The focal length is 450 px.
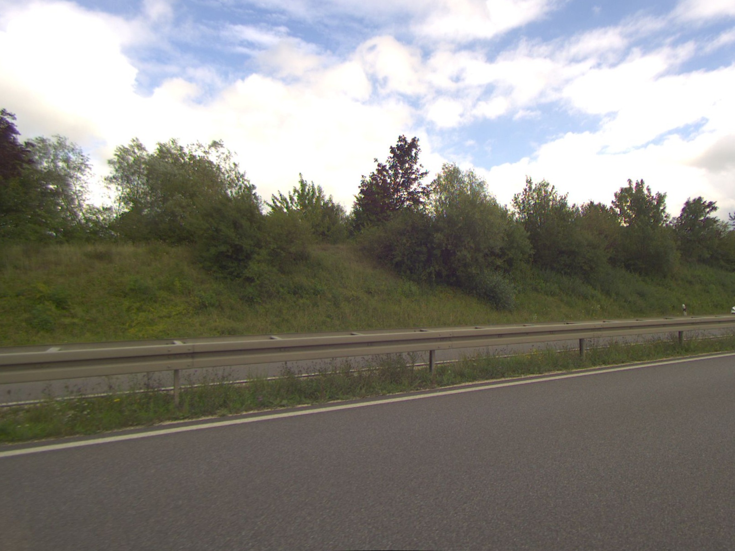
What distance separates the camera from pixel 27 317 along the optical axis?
1637 centimetres

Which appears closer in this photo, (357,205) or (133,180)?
(133,180)

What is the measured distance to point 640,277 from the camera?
39.2 m

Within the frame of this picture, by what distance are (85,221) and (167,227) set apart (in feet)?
14.6

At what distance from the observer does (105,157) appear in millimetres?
26904

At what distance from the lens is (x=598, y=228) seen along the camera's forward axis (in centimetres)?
3794

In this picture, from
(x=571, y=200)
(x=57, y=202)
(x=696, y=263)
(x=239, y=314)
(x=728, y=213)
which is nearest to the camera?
(x=239, y=314)

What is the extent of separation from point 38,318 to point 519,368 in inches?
639

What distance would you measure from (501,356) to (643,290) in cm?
3314

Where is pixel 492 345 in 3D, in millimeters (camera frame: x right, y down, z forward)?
(2454, 1327, 8733)

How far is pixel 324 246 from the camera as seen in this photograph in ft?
90.7

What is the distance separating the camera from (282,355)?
6190mm

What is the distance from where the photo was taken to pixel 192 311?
62.7ft

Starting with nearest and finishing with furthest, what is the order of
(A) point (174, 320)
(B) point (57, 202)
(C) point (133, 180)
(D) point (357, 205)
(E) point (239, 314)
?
(A) point (174, 320), (E) point (239, 314), (B) point (57, 202), (C) point (133, 180), (D) point (357, 205)

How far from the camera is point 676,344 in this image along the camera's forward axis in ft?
35.7

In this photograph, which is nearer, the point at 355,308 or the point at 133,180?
the point at 355,308

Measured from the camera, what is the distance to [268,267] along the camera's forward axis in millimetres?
21836

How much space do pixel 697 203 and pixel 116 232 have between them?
53.8 metres

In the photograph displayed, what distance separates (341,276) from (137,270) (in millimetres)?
9663

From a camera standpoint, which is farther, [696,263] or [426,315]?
[696,263]

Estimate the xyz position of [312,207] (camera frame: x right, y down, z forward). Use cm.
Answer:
(-387, -458, 3216)

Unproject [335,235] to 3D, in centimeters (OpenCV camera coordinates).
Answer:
(-229, -276, 3291)

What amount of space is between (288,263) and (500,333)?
17.5 metres
